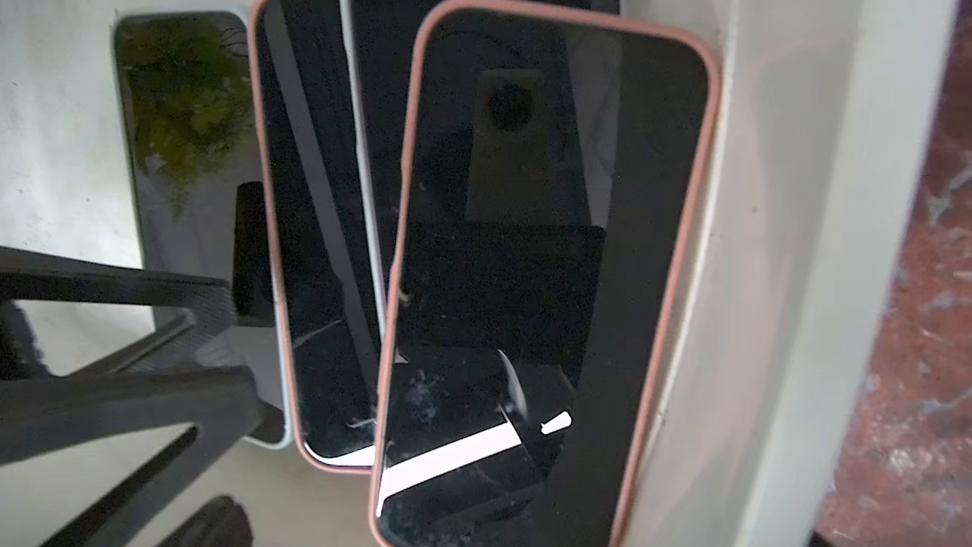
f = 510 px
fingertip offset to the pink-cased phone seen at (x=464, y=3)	left by 0.7 cm, then up by 7.8 cm, then forward by 6.8 cm
